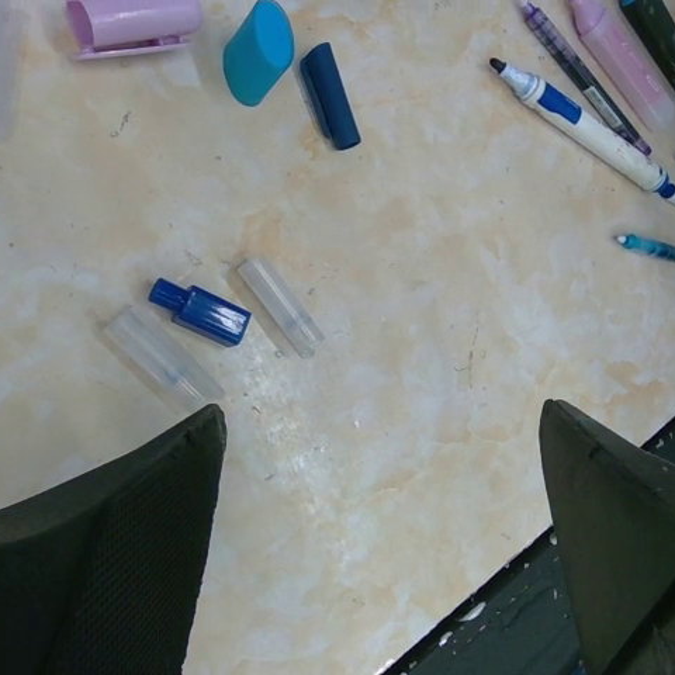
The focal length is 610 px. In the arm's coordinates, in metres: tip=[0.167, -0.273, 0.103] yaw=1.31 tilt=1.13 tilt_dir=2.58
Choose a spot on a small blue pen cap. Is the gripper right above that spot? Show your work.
Small blue pen cap: pixel (321, 73)
Where the gripper would land: (254, 426)
Offset right in the image ≈ 0.015 m
Offset up in the image ≈ 0.140 m
Image right, in the arm's axes = (cos(yaw), sin(yaw)) = (cos(1.31), sin(1.31)) = (0.258, 0.966)
Image up, in the arm's axes = (-sin(yaw), cos(yaw)) = (-0.966, 0.258)
Move = offset right * image right + offset up * image up = 0.015 * (0.258, 0.966) + 0.140 * (-0.966, 0.258) = (-0.131, 0.051) m
New position = tip + move = (0.167, -0.273) + (-0.131, 0.051) = (0.036, -0.222) m
Distance to move = sqrt((-0.131)^2 + 0.051^2) = 0.141 m
Lined up (within 0.02 m)? 0.141 >= 0.02, so no
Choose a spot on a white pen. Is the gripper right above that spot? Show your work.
White pen: pixel (540, 97)
Where the gripper would land: (254, 426)
Offset right in the image ≈ 0.137 m
Offset up in the image ≈ 0.168 m
Image right, in the arm's axes = (cos(yaw), sin(yaw)) = (cos(1.31), sin(1.31)) = (0.258, 0.966)
Image up, in the arm's axes = (-sin(yaw), cos(yaw)) = (-0.966, 0.258)
Move = offset right * image right + offset up * image up = 0.137 * (0.258, 0.966) + 0.168 * (-0.966, 0.258) = (-0.127, 0.176) m
New position = tip + move = (0.167, -0.273) + (-0.127, 0.176) = (0.040, -0.097) m
Distance to move = sqrt((-0.127)^2 + 0.176^2) = 0.217 m
Lined up (within 0.02 m)? 0.217 >= 0.02, so no
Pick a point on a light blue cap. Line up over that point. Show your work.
Light blue cap: pixel (259, 49)
Where the gripper would land: (254, 426)
Offset right in the image ≈ -0.017 m
Offset up in the image ≈ 0.127 m
Image right, in the arm's axes = (cos(yaw), sin(yaw)) = (cos(1.31), sin(1.31)) = (0.258, 0.966)
Image up, in the arm's axes = (-sin(yaw), cos(yaw)) = (-0.966, 0.258)
Move = offset right * image right + offset up * image up = -0.017 * (0.258, 0.966) + 0.127 * (-0.966, 0.258) = (-0.127, 0.016) m
New position = tip + move = (0.167, -0.273) + (-0.127, 0.016) = (0.040, -0.257) m
Distance to move = sqrt((-0.127)^2 + 0.016^2) = 0.128 m
Lined up to begin with (within 0.02 m)? 0.128 >= 0.02, so no
